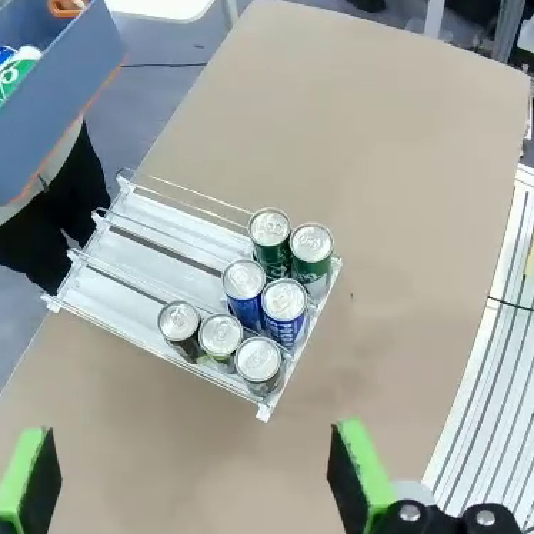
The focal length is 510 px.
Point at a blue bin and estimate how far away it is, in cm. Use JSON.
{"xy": [13, 169], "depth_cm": 55.6}
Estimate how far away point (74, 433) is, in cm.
70.0
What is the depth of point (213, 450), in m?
0.655
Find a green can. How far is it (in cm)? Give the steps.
Pixel: (270, 226)
Edges: (253, 244), (289, 244)
Apparent span = 289 - 253 = 36 px
Actual span ≈ 4.3 cm
Depth = focal length × actual span / apparent span = 510 × 4.3 / 36 = 60.9 cm
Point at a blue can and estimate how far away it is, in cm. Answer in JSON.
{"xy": [244, 276], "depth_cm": 59.0}
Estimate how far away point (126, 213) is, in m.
0.820
